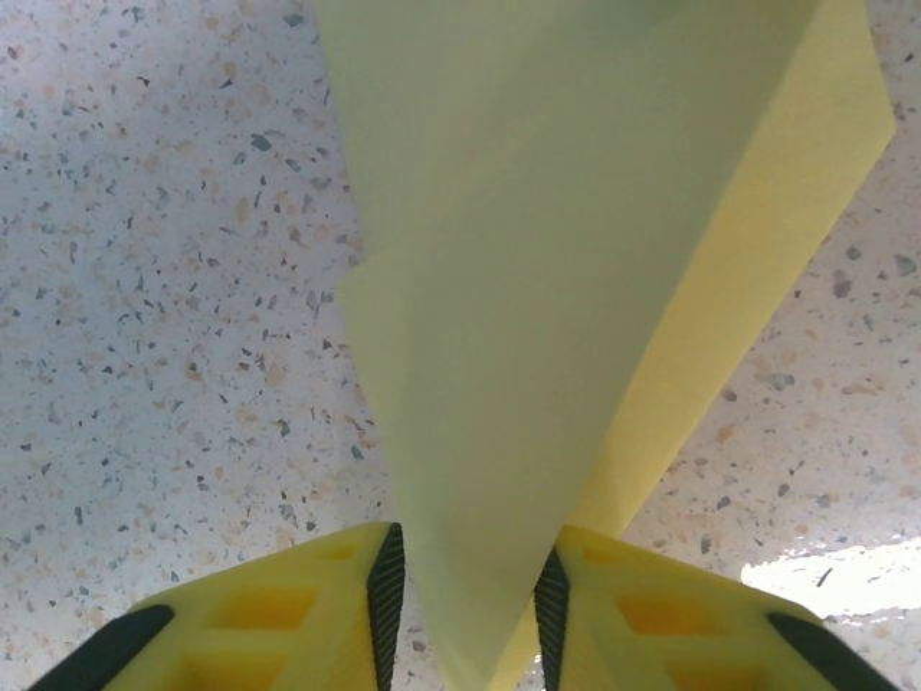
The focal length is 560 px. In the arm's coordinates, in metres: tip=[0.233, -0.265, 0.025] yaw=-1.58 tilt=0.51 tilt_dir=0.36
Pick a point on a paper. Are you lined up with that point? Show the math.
Paper: pixel (576, 216)
Spot straight below the gripper: (483, 523)
Error right in the picture ≈ 0.017 m
Error up in the picture ≈ 0.058 m
Picture right, in the arm's axes = (cos(yaw), sin(yaw)) = (cos(-1.58), sin(-1.58)) = (-0.009, -1.000)
Picture up, in the arm's axes = (-sin(yaw), cos(yaw)) = (1.000, -0.009)
Move = error right · picture right + error up · picture up = 0.017 · (-0.009, -1.000) + 0.058 · (1.000, -0.009) = (0.058, -0.018) m
Goal = tip + move = (0.233, -0.265) + (0.058, -0.018) = (0.291, -0.283) m
Distance to move = √(0.058² + (-0.018)²) = 0.061 m
Lined up (within 0.02 m)? 0.061 ≥ 0.02, so no
